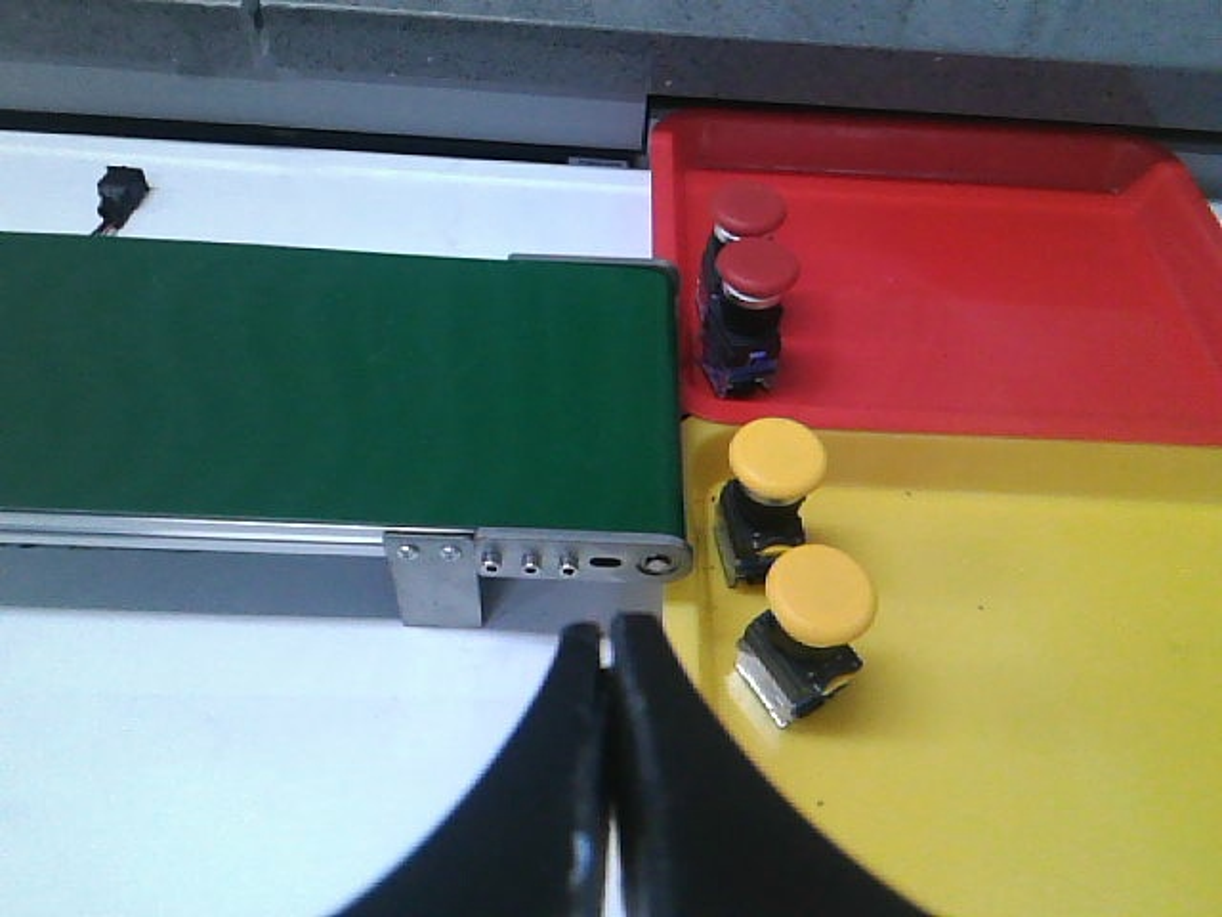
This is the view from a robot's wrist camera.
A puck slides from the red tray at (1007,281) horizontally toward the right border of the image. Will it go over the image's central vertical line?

no

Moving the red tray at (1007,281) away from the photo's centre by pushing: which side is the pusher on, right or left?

left

